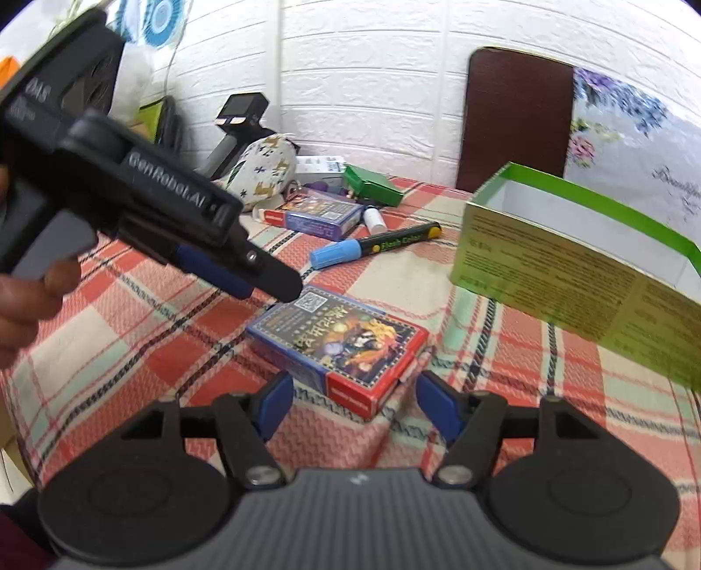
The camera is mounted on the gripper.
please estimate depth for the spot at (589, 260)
17.3 cm
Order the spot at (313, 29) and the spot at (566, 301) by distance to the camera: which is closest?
the spot at (566, 301)
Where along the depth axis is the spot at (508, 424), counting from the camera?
8.3 cm
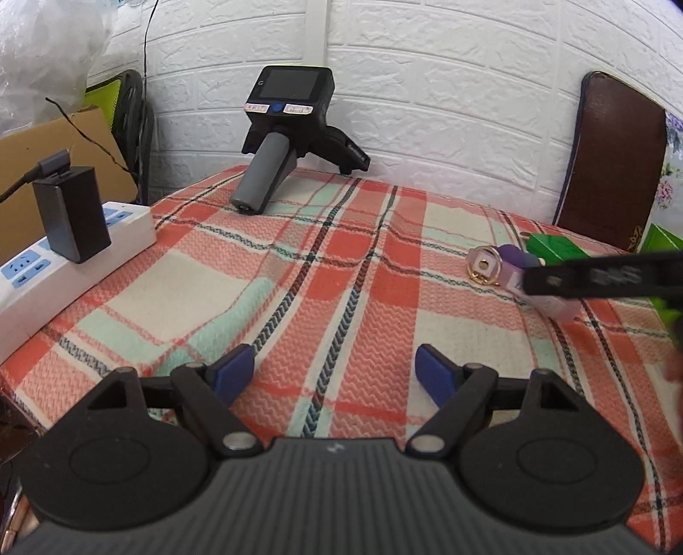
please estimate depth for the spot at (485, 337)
17.3 cm
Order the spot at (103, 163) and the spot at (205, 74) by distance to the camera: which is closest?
the spot at (103, 163)
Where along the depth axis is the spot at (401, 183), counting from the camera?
43.6 cm
